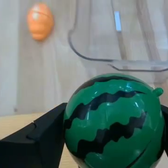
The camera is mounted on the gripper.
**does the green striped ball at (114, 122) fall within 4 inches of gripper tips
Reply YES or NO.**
YES.

